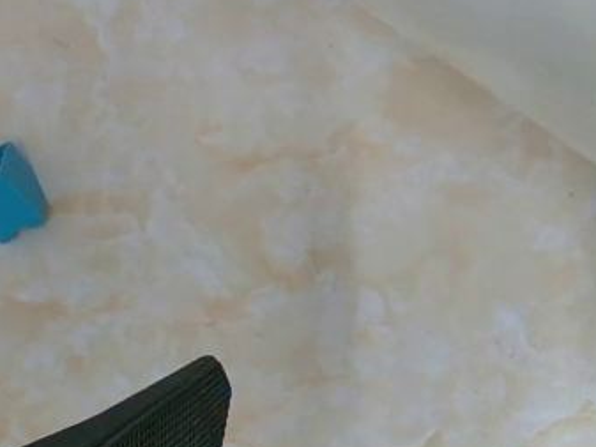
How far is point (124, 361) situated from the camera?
15.23 inches

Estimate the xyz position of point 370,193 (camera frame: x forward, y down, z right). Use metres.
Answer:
(0.367, -0.014, 0.036)

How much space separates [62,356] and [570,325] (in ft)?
0.802

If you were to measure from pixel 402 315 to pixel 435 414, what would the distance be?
4.9cm

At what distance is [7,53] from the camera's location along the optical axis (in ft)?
1.380

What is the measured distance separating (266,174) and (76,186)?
95mm

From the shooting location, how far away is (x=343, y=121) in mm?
374

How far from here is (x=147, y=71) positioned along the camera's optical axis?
401mm

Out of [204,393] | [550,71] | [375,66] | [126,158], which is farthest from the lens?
[126,158]

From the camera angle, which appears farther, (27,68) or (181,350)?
(27,68)

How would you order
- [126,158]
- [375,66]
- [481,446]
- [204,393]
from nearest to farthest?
[204,393] < [481,446] < [375,66] < [126,158]

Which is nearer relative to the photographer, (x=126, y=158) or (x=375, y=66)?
(x=375, y=66)

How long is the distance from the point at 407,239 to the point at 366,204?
2.6cm

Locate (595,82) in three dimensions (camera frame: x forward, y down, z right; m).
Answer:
(0.185, -0.036, 0.075)

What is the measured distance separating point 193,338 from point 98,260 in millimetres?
61

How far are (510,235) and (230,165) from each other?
13.9 cm

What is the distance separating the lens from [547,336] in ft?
1.109

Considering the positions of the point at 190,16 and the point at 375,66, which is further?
the point at 190,16

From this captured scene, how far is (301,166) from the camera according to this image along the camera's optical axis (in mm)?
377

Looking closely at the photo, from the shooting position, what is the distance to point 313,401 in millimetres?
362

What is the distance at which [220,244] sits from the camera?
15.03 inches

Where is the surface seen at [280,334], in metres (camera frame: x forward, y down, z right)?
(0.369, 0.053, -0.007)

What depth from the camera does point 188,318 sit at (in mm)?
381
